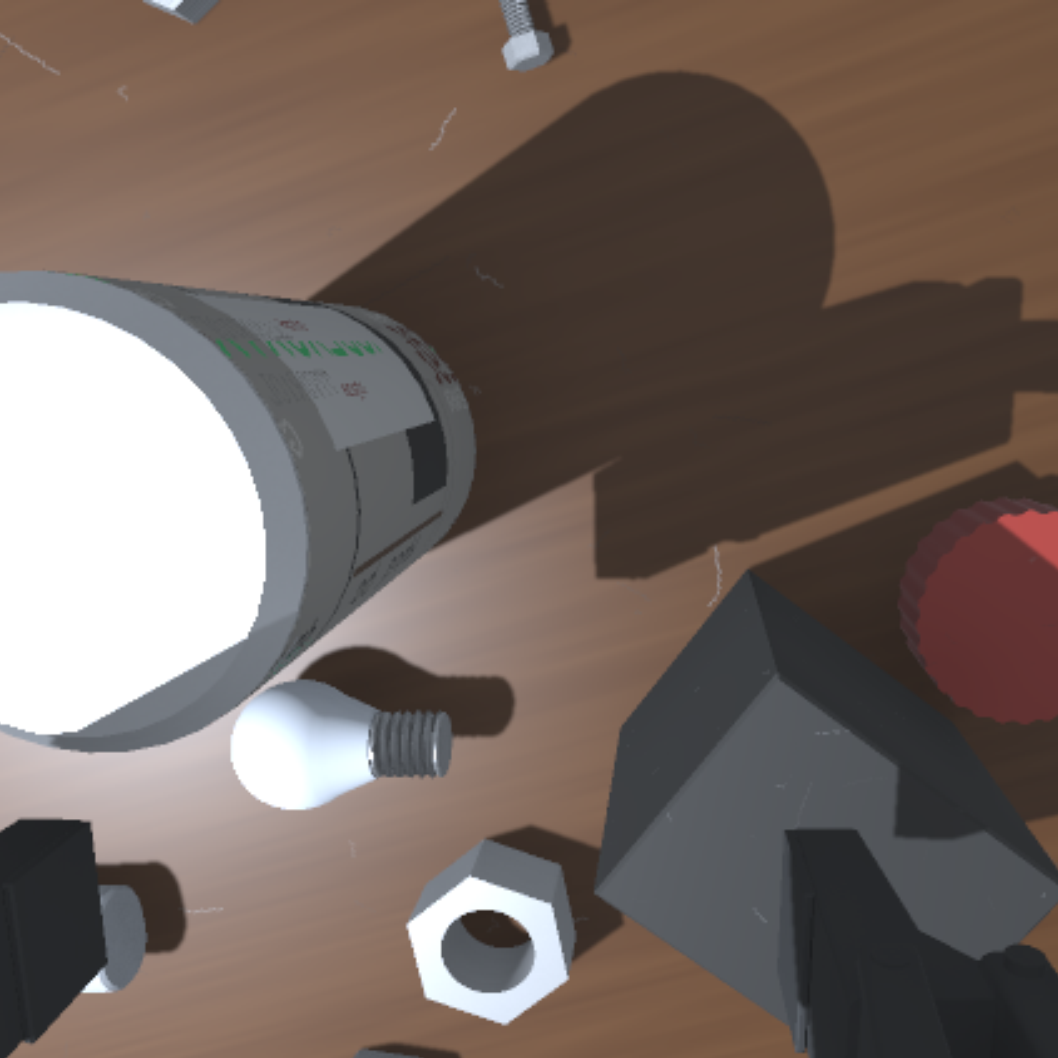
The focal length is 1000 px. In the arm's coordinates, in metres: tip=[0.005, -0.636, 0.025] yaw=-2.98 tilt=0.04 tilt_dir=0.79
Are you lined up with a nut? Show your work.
Nut: at (485, 966)
Going straight down, the gripper lands at: (542, 664)
Error right in the image ≈ -0.016 m
Error up in the image ≈ -0.085 m
Image right, in the arm's axes = (cos(yaw), sin(yaw)) = (cos(-2.98), sin(-2.98)) = (-0.987, -0.161)
Image up, in the arm's axes = (-sin(yaw), cos(yaw)) = (0.161, -0.987)
Move = error right × image right + error up × image up = -0.016 × (-0.987, -0.161) + (-0.085) × (0.161, -0.987) = (0.002, 0.086) m
Goal = tip + move = (0.005, -0.636) + (0.002, 0.086) = (0.007, -0.550) m
Length of the move = √(0.002² + 0.086²) = 0.086 m
Lined up (within 0.02 m)? 0.086 ≥ 0.02, so no
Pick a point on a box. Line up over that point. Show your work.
Box: at (811, 760)
Going straight down, the gripper lands at: (542, 664)
Error right in the image ≈ 0.058 m
Error up in the image ≈ 0.011 m (measured parallel to the ground, though from here the point appears below the landing spot)
Image right, in the arm's axes = (cos(yaw), sin(yaw)) = (cos(-2.98), sin(-2.98)) = (-0.987, -0.161)
Image up, in the arm's axes = (-sin(yaw), cos(yaw)) = (0.161, -0.987)
Move = error right × image right + error up × image up = 0.058 × (-0.987, -0.161) + 0.011 × (0.161, -0.987) = (-0.055, -0.020) m
Goal = tip + move = (0.005, -0.636) + (-0.055, -0.020) = (-0.050, -0.656) m
Length of the move = √((-0.055)² + (-0.020)²) = 0.059 m
Already lined up (within 0.02 m)? 0.059 ≥ 0.02, so no
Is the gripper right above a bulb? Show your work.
Bulb: at (329, 745)
Going straight down, the gripper lands at: (542, 664)
Error right in the image ≈ -0.048 m
Error up in the image ≈ -0.012 m
Image right, in the arm's axes = (cos(yaw), sin(yaw)) = (cos(-2.98), sin(-2.98)) = (-0.987, -0.161)
Image up, in the arm's axes = (-sin(yaw), cos(yaw)) = (0.161, -0.987)
Move = error right × image right + error up × image up = -0.048 × (-0.987, -0.161) + (-0.012) × (0.161, -0.987) = (0.045, 0.020) m
Goal = tip + move = (0.005, -0.636) + (0.045, 0.020) = (0.050, -0.616) m
Length of the move = √(0.045² + 0.020²) = 0.049 m
Lined up (within 0.02 m)? 0.049 ≥ 0.02, so no
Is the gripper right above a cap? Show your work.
Cap: at (1019, 610)
Going straight down, the gripper lands at: (542, 664)
Error right in the image ≈ 0.114 m
Error up in the image ≈ 0.023 m
Image right, in the arm's axes = (cos(yaw), sin(yaw)) = (cos(-2.98), sin(-2.98)) = (-0.987, -0.161)
Image up, in the arm's axes = (-sin(yaw), cos(yaw)) = (0.161, -0.987)
Move = error right × image right + error up × image up = 0.114 × (-0.987, -0.161) + 0.023 × (0.161, -0.987) = (-0.109, -0.041) m
Goal = tip + move = (0.005, -0.636) + (-0.109, -0.041) = (-0.104, -0.677) m
Length of the move = √((-0.109)² + (-0.041)²) = 0.116 m
Lined up (within 0.02 m)? 0.116 ≥ 0.02, so no
